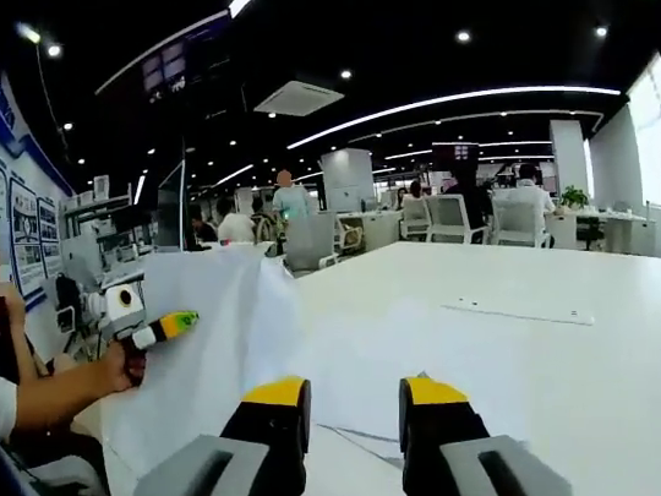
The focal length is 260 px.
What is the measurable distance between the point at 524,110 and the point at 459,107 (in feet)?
4.558

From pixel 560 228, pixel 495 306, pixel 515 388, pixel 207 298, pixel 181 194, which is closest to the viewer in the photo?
pixel 515 388

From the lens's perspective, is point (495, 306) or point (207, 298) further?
point (495, 306)

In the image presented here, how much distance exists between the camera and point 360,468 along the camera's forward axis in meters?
0.153

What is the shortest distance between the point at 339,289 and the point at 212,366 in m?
0.395

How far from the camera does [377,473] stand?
0.473 feet

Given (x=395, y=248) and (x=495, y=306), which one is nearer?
(x=495, y=306)

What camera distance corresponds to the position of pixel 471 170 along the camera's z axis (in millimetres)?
2512

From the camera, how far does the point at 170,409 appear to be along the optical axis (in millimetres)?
232

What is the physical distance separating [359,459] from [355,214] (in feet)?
13.458

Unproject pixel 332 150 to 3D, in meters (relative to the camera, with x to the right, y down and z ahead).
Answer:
(0.011, -2.270, 5.676)

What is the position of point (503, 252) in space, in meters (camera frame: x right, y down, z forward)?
(0.584, 0.009, 0.733)

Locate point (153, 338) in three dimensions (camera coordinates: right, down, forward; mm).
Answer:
(-222, 106, 250)

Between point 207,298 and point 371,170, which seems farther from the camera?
point 371,170

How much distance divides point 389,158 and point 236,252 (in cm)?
580.9

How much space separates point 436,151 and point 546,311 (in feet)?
9.059

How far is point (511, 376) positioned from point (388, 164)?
5896mm

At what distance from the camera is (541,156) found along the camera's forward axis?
4.346 metres

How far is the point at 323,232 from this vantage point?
7.275 ft

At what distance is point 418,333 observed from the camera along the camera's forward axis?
361 mm

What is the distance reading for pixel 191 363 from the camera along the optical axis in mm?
271

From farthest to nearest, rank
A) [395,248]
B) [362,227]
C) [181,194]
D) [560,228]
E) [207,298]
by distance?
[362,227] → [560,228] → [395,248] → [181,194] → [207,298]

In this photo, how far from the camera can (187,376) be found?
263 mm
